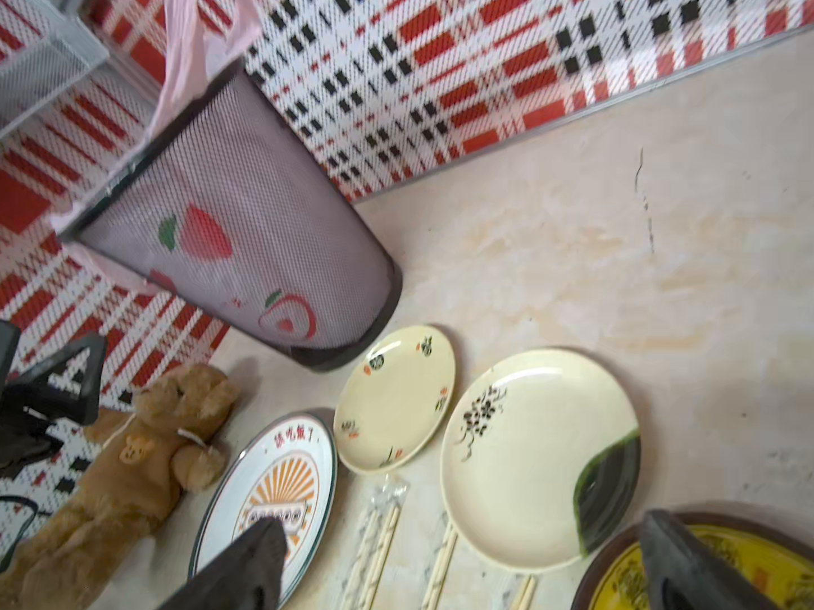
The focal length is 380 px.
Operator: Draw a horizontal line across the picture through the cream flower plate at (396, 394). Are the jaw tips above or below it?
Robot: Below
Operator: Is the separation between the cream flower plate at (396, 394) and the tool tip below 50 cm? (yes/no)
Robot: Yes
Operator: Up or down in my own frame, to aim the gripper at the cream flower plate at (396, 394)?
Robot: Down
